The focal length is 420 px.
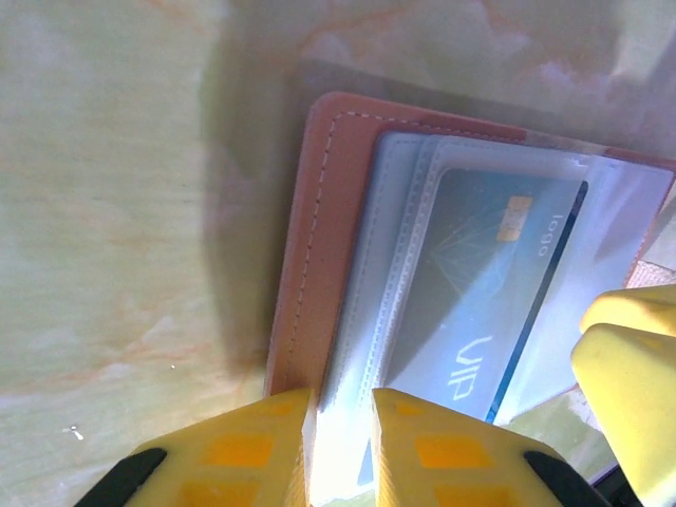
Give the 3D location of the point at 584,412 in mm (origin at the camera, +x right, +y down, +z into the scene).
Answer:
(142, 92, 237)

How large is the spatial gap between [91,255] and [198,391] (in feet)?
0.117

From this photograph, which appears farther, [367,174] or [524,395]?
[524,395]

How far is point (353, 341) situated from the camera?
8.9cm

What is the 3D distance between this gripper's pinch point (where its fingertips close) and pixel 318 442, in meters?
0.016

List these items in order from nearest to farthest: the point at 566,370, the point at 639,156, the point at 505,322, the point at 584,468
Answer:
the point at 505,322, the point at 639,156, the point at 566,370, the point at 584,468

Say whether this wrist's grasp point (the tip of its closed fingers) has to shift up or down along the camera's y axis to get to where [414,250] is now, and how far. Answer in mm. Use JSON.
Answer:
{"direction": "up", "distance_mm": 30}

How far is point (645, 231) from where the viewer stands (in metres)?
0.159

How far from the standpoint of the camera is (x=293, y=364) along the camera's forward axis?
0.087 m

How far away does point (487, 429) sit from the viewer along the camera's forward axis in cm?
7.1

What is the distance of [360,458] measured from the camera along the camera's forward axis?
10.7 centimetres

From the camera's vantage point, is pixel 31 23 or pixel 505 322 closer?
pixel 31 23

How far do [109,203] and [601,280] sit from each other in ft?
0.522

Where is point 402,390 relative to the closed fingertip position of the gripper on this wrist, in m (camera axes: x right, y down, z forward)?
(0.015, 0.004, 0.008)

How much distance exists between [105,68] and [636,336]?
125 millimetres

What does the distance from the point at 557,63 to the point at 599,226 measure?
0.179 ft

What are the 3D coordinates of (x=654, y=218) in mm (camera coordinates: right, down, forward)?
(122, -14, 159)

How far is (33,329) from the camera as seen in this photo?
0.203ft

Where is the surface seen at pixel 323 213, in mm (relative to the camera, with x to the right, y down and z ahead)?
(-3, -7, 76)

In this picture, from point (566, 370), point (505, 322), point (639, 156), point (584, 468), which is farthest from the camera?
point (584, 468)

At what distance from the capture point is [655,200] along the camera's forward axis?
0.499 feet

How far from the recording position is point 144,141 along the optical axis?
6.0cm

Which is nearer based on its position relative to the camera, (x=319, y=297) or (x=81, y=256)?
(x=81, y=256)

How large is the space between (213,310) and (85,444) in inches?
1.30

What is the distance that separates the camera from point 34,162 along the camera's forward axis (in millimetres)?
54

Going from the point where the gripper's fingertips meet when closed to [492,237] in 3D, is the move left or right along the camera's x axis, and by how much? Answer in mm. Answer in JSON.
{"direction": "right", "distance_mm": 35}
